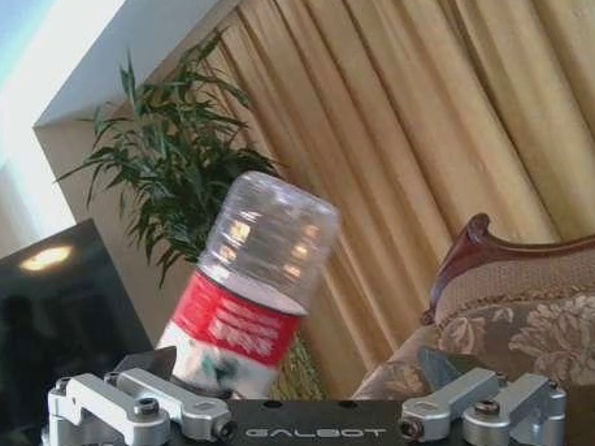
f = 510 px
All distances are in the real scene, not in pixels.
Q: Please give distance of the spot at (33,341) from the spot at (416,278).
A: 181 centimeters.
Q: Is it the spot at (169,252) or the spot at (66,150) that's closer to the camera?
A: The spot at (169,252).
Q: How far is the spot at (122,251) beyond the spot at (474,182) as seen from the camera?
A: 55 centimeters.
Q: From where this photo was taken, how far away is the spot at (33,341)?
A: 222 centimeters.
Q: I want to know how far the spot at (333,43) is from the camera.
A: 243 centimeters.
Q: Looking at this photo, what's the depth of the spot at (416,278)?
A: 248 centimeters.
